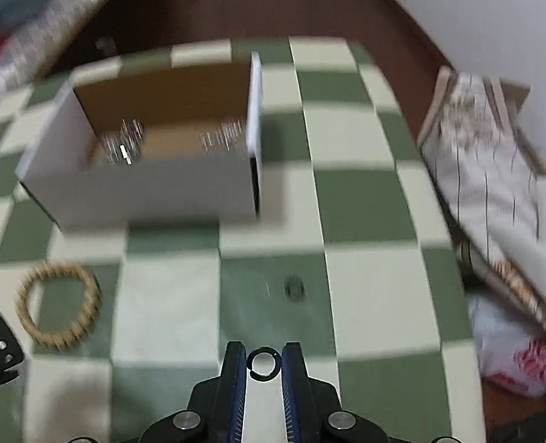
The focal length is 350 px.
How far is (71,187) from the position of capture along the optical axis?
223 millimetres

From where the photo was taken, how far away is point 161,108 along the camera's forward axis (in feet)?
1.02

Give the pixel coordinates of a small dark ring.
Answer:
[263, 364]

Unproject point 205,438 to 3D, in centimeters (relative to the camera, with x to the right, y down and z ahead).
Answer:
(-1.5, 4.7, 6.4)

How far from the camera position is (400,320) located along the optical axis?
222mm

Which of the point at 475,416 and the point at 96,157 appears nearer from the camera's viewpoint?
the point at 475,416

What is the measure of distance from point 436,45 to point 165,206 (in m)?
1.38

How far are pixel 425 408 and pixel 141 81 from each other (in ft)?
1.14

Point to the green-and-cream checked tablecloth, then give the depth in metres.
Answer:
[367,287], 0.235 metres

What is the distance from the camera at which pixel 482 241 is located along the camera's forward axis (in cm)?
54.3

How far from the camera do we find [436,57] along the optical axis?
3.877ft

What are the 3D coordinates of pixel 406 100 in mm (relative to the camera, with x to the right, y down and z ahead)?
(448, -419, 1069)

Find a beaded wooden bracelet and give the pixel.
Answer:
[59, 304]

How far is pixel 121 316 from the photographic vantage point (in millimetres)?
225

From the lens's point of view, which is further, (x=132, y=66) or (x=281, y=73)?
(x=132, y=66)

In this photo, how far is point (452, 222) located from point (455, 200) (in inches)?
1.88

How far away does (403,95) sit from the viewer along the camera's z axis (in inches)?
42.65

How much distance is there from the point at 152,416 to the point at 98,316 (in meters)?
0.08

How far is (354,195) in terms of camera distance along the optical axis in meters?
0.28

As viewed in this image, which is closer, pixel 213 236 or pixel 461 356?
pixel 461 356

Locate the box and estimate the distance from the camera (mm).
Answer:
[152, 146], 314 mm
